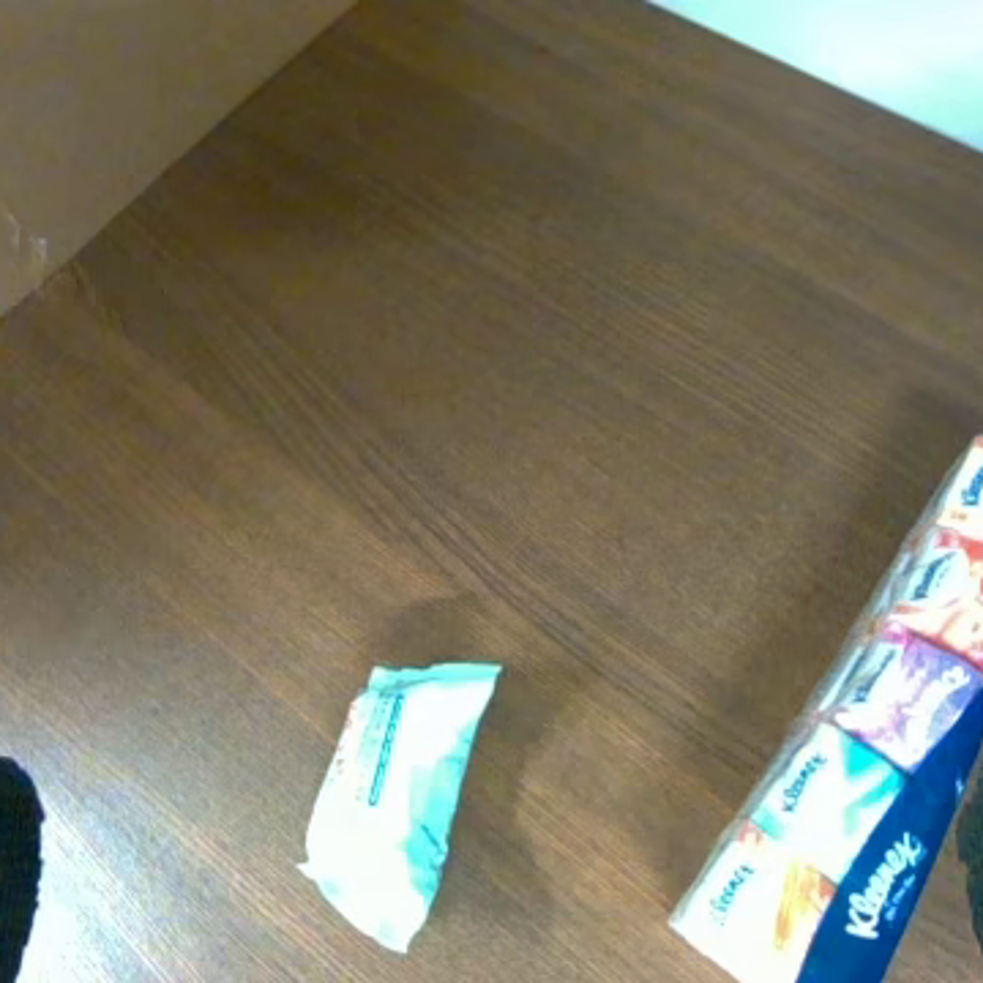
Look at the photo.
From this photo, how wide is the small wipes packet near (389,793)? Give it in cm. Best guess: 5.9 cm.
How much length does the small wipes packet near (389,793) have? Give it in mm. Roughly 111 mm at its longest.
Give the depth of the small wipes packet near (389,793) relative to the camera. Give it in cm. The depth is 38.7 cm.
